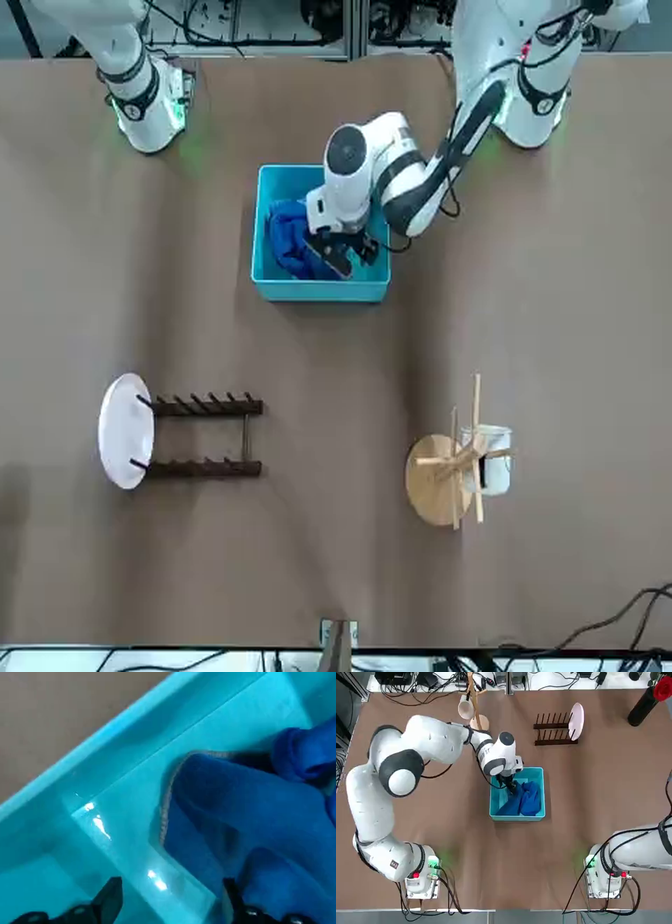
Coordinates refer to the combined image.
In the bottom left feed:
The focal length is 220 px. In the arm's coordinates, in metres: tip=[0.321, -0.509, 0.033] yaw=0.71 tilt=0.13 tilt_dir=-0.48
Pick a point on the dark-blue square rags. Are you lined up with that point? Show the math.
Dark-blue square rags: pixel (258, 827)
Spot straight below the gripper: (173, 863)
Offset right in the picture ~ 0.055 m
Offset up in the picture ~ 0.044 m
Picture right, in the arm's axes = (cos(yaw), sin(yaw)) = (cos(0.71), sin(0.71)) = (0.758, 0.652)
Picture up, in the arm's axes = (-sin(yaw), cos(yaw)) = (-0.652, 0.758)
Move = offset right * picture right + offset up * picture up = 0.055 * (0.758, 0.652) + 0.044 * (-0.652, 0.758) = (0.013, 0.069) m
Goal = tip + move = (0.321, -0.509) + (0.013, 0.069) = (0.334, -0.440) m
Distance to move = sqrt(0.013**2 + 0.069**2) = 0.070 m
Lined up (within 0.02 m)? 0.070 >= 0.02, so no
